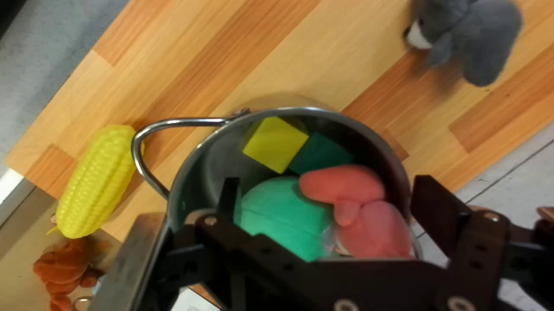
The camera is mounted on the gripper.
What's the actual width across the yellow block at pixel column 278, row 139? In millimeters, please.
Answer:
~30mm
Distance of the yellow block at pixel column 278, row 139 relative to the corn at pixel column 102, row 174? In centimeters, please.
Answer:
~10.9cm
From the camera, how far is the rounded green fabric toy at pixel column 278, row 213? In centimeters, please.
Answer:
~18.1cm
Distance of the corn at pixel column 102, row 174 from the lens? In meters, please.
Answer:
~0.194m
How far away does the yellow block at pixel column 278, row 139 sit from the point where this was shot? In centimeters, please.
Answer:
~19.5cm
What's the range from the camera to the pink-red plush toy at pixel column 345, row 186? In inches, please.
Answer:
~7.0in
